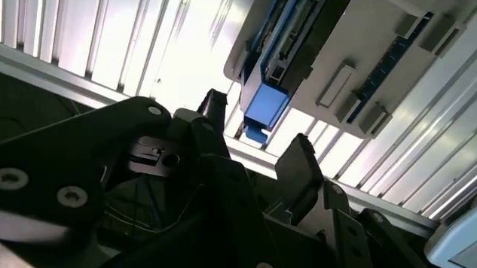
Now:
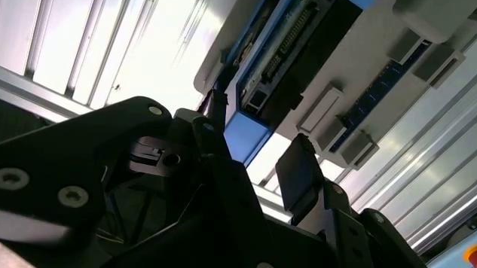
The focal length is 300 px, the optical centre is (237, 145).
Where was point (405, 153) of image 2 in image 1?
[420, 121]
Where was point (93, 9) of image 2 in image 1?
[138, 16]
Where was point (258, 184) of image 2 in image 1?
hidden
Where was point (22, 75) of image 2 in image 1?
[83, 76]
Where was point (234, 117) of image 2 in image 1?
[260, 88]
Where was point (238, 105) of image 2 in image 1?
[263, 79]
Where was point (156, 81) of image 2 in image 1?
[191, 72]
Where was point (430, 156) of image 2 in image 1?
[444, 124]
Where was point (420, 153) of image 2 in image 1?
[433, 121]
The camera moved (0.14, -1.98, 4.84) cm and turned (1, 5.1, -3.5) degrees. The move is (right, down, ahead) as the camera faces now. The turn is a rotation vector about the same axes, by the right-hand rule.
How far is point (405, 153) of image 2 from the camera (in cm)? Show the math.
Match in image 1: (420, 121)
Lens distortion: small
Corrected for the turn = (420, 121) rotated by (-1, -5.1, 3.5) degrees = (386, 137)
Parallax in x = 386 - 405 = -19 px
Pixels from centre = 386 - 237 = 149 px
Depth = (focal length * move right - pixels from centre * move ahead) / parallax = (300 * 0.14 - 149 * 4.84) / (-19) = (42 - 721.16) / (-19) = -679.16 / (-19) = 35.7 cm
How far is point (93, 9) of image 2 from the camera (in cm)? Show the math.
Match in image 1: (138, 16)
Lens distortion: small
Corrected for the turn = (138, 16) rotated by (-1, -5.1, 3.5) degrees = (117, 11)
Parallax in x = 117 - 93 = 24 px
Pixels from centre = 117 - 237 = -120 px
Depth = (focal length * move right - pixels from centre * move ahead) / parallax = (300 * 0.14 - (-120) * 4.84) / 24 = (42 - (-580.8)) / 24 = 622.8 / 24 = 25.9 cm
